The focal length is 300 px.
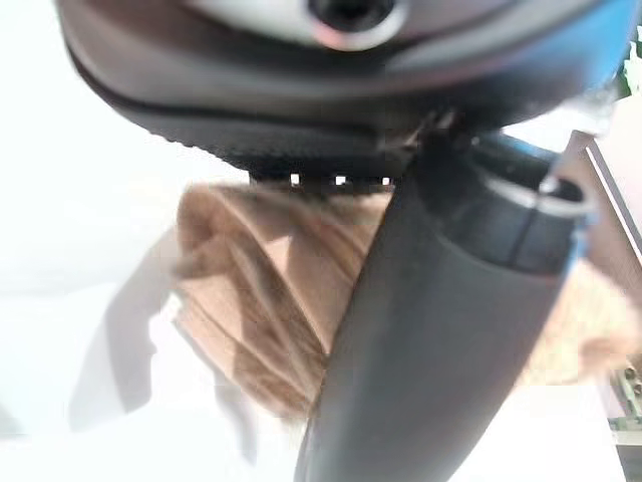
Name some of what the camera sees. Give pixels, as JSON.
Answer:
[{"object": "cloth", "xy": [265, 302]}]

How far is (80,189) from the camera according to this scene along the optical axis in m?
0.124

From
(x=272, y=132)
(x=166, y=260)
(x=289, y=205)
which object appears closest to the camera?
(x=272, y=132)

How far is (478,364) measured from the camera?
2.07 inches

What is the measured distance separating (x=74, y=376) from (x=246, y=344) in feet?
0.208

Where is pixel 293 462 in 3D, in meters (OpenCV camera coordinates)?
(-0.019, 0.100, 0.144)

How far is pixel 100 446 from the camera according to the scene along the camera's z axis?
3.96 inches

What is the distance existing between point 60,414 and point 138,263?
5.8cm

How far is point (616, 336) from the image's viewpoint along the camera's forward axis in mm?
77

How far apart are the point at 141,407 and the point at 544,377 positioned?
0.133 m

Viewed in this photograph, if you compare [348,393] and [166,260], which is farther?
[166,260]

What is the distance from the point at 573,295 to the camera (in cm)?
7.7

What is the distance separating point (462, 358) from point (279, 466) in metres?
0.127

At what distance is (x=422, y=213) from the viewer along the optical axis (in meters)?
0.051

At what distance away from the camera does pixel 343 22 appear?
0.041m

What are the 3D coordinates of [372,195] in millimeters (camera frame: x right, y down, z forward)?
(11, -16, 85)

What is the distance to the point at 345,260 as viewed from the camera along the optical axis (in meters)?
0.078

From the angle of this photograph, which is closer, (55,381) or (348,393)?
(348,393)
